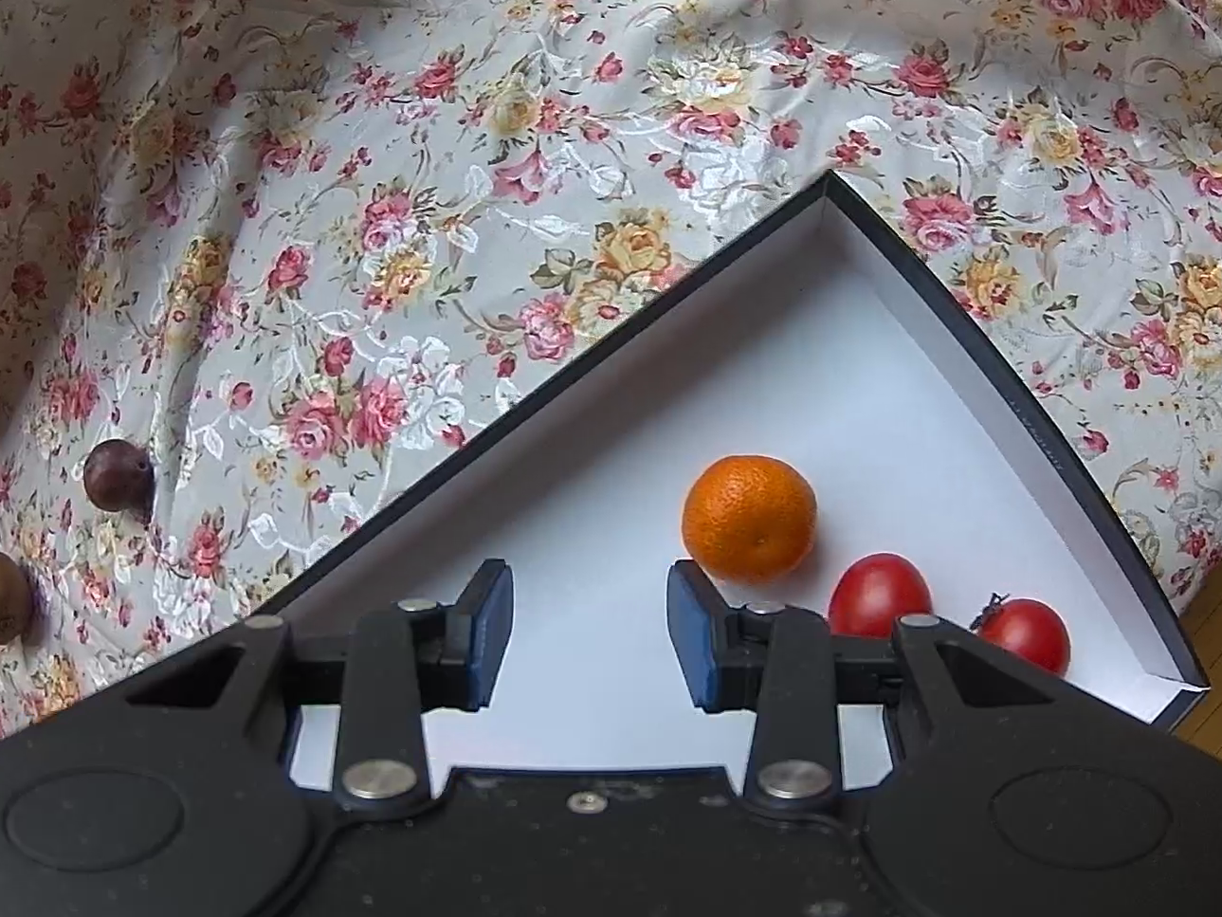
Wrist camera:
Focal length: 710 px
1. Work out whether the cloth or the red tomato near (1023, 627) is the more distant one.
cloth
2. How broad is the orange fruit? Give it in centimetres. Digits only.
4.0
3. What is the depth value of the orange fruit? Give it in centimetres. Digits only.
19.9
